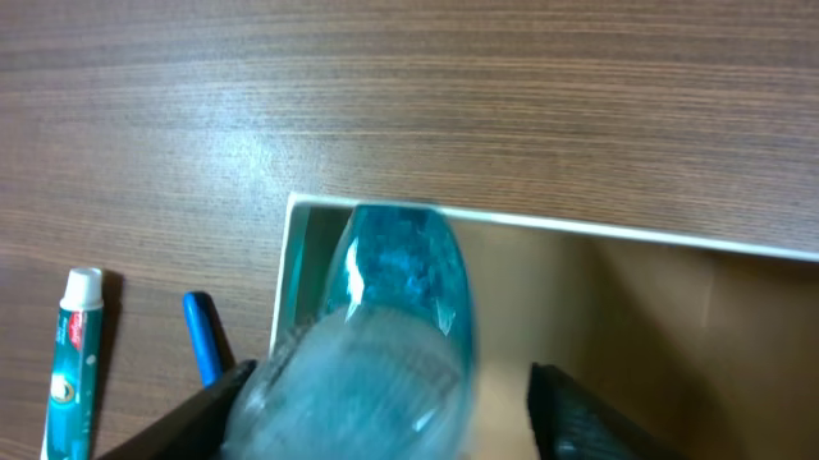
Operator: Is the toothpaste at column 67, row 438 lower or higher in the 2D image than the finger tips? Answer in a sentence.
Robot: The toothpaste at column 67, row 438 is lower in the 2D image.
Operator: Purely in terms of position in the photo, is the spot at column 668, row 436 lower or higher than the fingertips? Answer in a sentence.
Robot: In the photo, the spot at column 668, row 436 appears lower than the fingertips.
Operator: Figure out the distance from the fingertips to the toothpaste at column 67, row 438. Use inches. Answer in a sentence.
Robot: That's about 11.4 inches.
